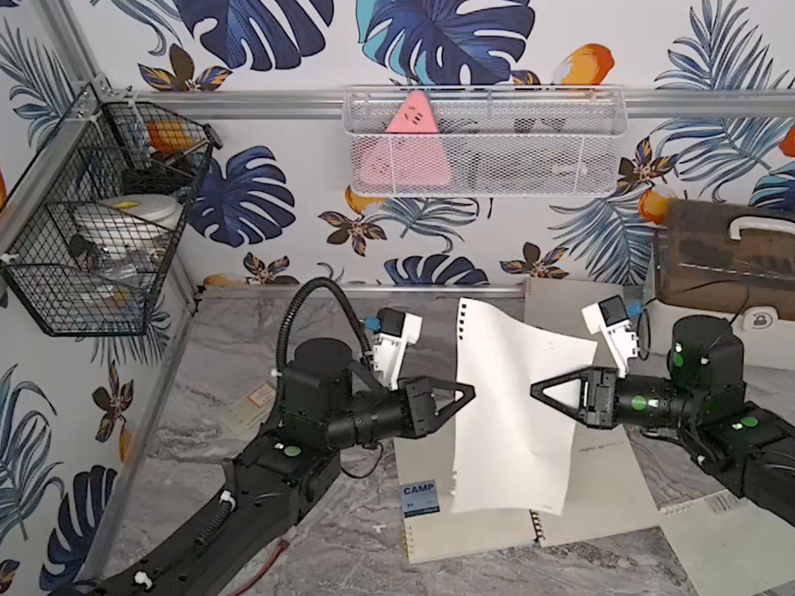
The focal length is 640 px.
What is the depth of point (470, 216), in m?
1.15
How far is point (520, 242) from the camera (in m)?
1.20
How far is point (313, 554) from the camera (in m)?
0.91
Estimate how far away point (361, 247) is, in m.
1.21
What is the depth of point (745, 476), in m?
0.59
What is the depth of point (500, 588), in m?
0.89
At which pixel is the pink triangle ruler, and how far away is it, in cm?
(392, 159), 89.2 cm
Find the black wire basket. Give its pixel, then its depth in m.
(88, 241), 0.836 m
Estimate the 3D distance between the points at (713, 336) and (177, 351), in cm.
97.6
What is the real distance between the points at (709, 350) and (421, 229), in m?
0.68
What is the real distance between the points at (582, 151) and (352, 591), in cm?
68.3
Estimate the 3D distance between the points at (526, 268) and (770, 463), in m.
0.74
